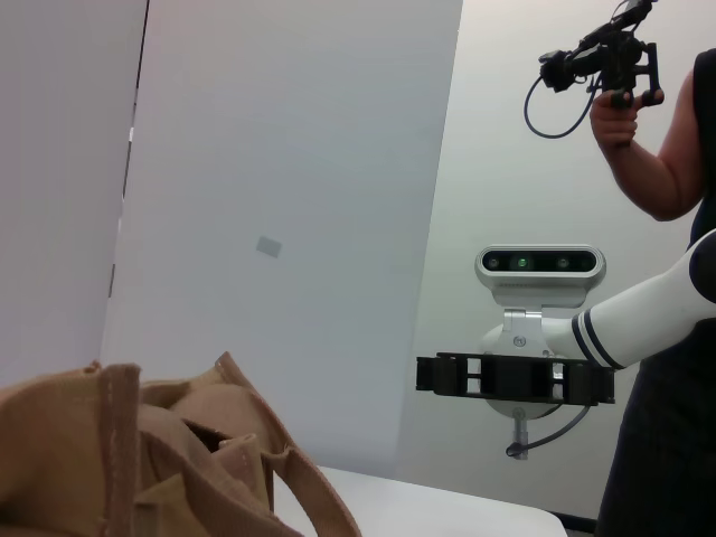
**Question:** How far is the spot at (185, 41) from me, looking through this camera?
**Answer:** Roughly 87.5 cm

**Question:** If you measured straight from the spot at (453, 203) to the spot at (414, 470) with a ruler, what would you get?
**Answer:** Roughly 74.9 cm

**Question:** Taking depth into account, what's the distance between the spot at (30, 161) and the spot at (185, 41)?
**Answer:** Roughly 27.6 cm

